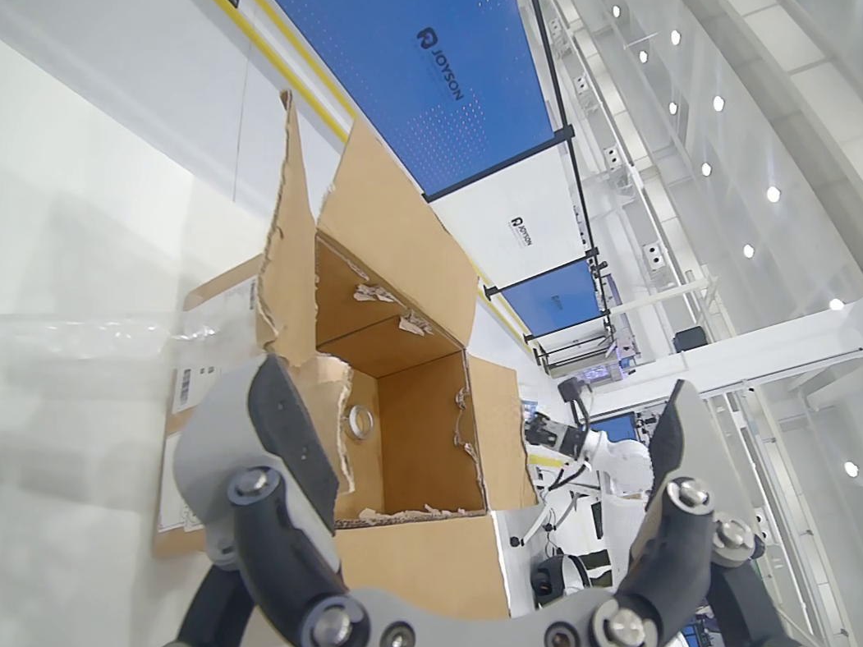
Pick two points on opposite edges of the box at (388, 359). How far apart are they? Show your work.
Actual size ~ 45.9 cm
Opposite edges: (184, 318), (517, 386)
Apparent size = sqrt((517 - 184)**2 + (386 - 318)**2) = 340 px
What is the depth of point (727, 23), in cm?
664.6
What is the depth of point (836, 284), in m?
5.90
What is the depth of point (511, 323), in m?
4.47
